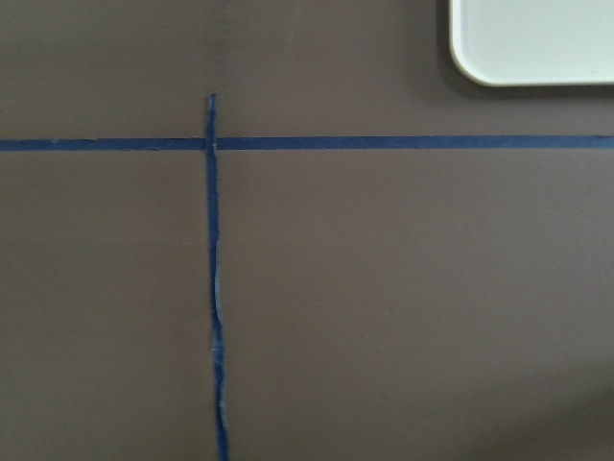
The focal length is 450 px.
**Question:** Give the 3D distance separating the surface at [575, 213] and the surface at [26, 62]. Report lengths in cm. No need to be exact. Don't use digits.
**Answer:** forty-six centimetres

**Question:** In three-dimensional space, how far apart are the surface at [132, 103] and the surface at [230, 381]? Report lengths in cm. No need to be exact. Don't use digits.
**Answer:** twenty-four centimetres

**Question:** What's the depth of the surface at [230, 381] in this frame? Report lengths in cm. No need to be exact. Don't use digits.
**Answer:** thirty-seven centimetres

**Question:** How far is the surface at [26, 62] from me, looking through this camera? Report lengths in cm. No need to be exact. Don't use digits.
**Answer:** thirty-seven centimetres

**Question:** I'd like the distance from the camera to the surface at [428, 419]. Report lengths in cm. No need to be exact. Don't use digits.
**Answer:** thirty-six centimetres

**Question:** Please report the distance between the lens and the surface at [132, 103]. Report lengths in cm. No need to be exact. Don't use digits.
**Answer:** thirty-six centimetres

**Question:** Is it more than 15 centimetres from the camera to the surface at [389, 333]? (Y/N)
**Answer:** Y

